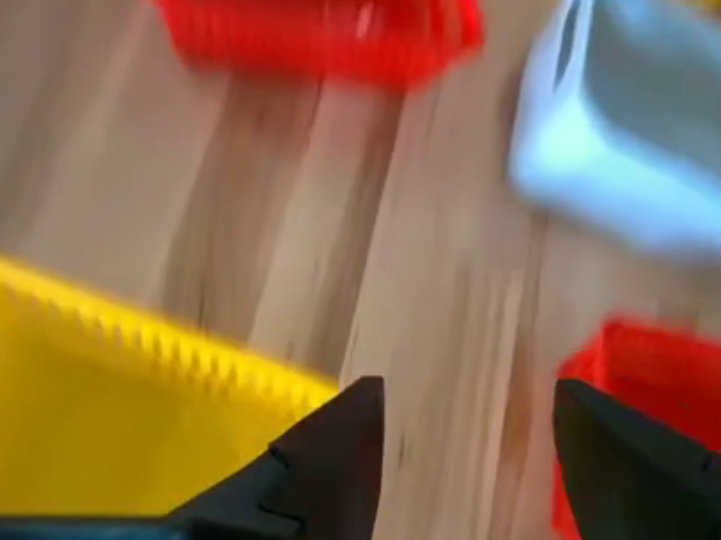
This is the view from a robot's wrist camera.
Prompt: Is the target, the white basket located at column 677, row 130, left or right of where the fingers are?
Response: right

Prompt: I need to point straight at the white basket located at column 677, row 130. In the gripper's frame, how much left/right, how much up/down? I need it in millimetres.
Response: 160 to the right; 36 up

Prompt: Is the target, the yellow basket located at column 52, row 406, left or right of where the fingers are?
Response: left

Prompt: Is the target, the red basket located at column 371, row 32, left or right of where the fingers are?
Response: left

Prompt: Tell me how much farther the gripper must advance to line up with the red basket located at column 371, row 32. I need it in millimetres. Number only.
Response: 188

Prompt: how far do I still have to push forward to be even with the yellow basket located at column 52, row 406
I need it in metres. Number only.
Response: 0.098

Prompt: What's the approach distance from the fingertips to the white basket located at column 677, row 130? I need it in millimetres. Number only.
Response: 313

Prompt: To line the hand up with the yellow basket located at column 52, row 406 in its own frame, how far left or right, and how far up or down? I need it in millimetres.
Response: 157 to the left; 57 down

